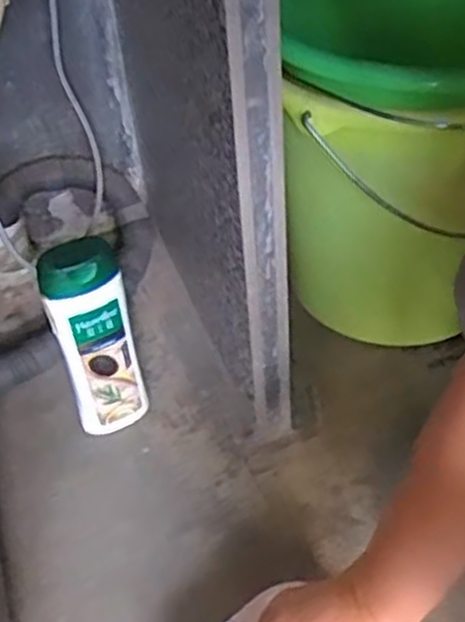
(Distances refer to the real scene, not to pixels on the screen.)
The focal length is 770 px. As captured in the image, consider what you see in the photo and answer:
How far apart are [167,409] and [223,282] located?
17.2 cm

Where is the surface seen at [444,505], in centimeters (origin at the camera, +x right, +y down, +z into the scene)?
(11.8, 10.8, 42.1)

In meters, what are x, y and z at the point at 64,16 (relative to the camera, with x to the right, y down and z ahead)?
(-0.171, -0.302, 0.797)

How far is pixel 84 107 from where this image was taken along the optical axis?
2.970ft

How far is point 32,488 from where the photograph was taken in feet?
2.39

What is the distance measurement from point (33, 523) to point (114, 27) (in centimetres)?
53.1

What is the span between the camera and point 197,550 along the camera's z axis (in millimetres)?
681

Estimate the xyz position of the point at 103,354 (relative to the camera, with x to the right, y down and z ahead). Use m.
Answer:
(-0.117, 0.039, 0.715)

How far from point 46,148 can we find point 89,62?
0.394ft

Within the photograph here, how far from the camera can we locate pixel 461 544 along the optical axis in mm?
434

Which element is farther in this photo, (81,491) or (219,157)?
(81,491)

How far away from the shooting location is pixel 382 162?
635 millimetres

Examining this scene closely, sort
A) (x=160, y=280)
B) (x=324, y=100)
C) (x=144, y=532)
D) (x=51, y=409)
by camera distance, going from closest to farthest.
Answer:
(x=324, y=100), (x=144, y=532), (x=51, y=409), (x=160, y=280)

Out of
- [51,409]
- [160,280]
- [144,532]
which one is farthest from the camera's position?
[160,280]

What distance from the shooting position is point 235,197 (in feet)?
1.92

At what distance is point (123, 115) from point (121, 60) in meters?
0.06

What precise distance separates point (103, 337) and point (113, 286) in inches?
2.18

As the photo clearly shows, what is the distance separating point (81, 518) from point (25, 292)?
0.34 metres

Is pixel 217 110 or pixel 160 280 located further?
pixel 160 280

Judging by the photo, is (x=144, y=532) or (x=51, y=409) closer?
(x=144, y=532)

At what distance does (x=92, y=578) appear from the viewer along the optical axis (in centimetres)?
67.0

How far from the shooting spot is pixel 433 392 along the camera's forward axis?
0.80m

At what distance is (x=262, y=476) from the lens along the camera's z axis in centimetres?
73.2
